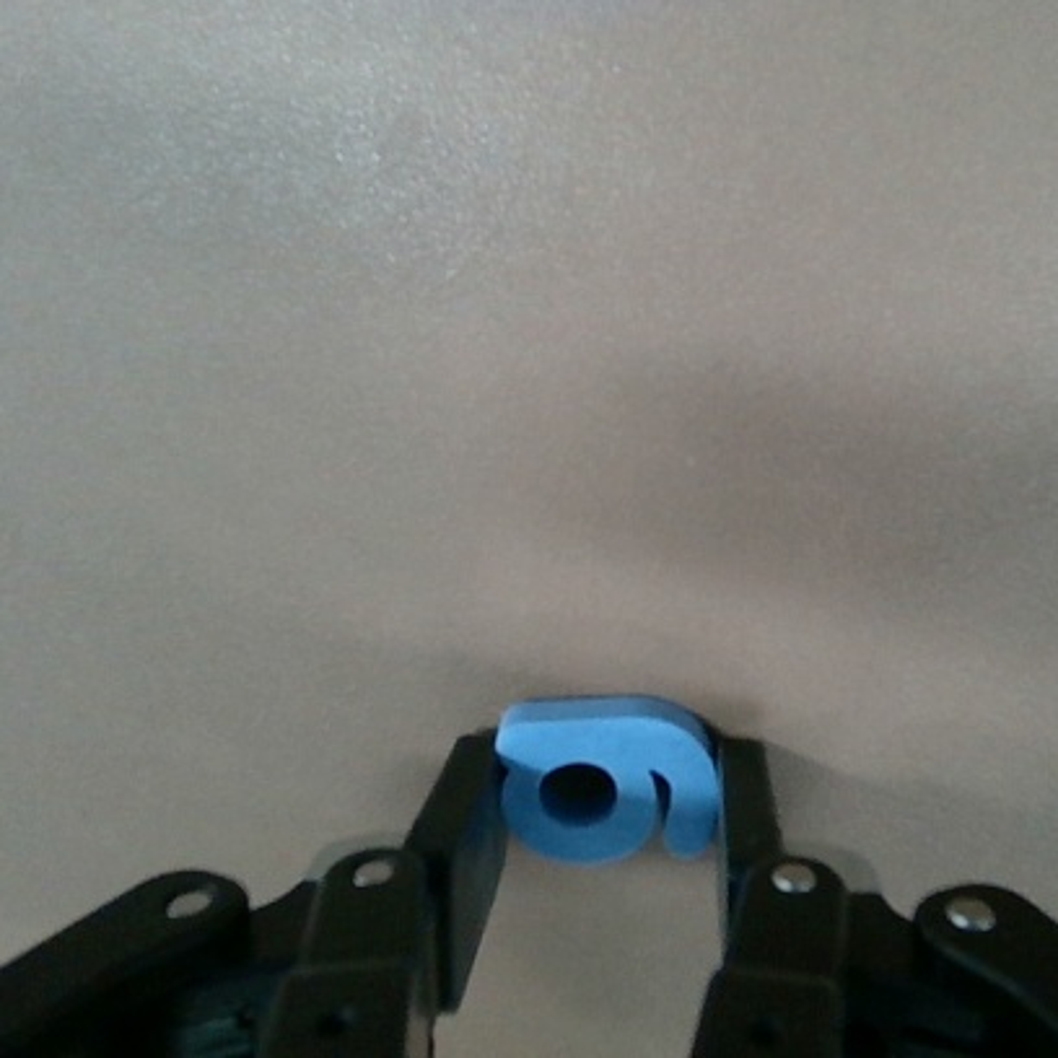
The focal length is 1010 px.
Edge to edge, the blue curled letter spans 32 mm.
